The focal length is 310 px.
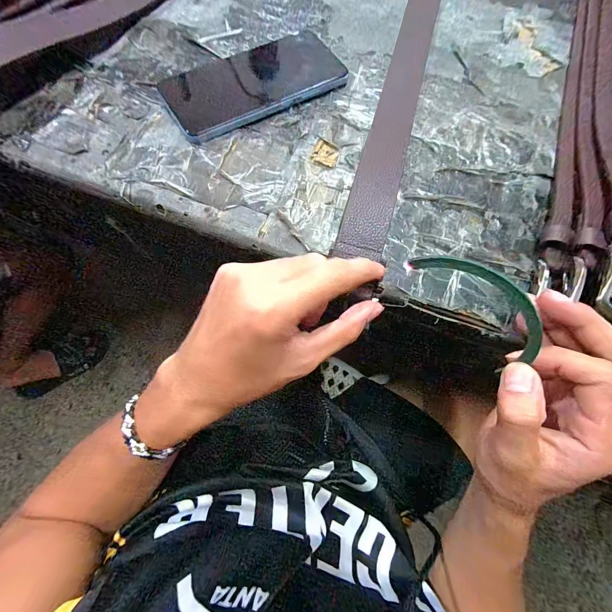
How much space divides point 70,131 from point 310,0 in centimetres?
27.9

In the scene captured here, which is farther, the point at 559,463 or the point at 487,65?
the point at 487,65

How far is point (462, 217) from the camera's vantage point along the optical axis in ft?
0.83

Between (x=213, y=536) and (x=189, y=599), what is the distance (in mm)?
61

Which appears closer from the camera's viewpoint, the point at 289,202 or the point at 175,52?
the point at 289,202

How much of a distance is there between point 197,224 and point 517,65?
1.180 ft

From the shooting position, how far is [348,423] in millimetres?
412

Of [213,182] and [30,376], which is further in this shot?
[30,376]

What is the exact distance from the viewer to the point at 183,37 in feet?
0.99

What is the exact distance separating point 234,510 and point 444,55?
1.566 feet

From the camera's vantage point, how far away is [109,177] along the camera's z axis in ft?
0.79

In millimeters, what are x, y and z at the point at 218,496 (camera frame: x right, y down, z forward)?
(-78, 169, 274)

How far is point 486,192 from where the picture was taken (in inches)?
10.32

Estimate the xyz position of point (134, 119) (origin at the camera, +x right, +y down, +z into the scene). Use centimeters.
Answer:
(-14.5, -15.8, 26.2)

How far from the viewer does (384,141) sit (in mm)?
251

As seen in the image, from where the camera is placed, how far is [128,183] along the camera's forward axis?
23.9 cm

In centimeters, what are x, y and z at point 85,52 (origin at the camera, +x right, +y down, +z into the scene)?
(-20.1, -23.1, 28.1)

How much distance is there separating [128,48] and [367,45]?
0.761 ft

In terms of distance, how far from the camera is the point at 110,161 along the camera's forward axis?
0.24 meters

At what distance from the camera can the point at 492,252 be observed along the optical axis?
0.793 ft

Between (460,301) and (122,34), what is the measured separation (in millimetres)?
394

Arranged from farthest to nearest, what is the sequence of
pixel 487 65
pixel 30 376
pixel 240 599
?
pixel 30 376 → pixel 487 65 → pixel 240 599

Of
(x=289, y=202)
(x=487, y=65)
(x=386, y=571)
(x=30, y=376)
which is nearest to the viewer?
(x=289, y=202)
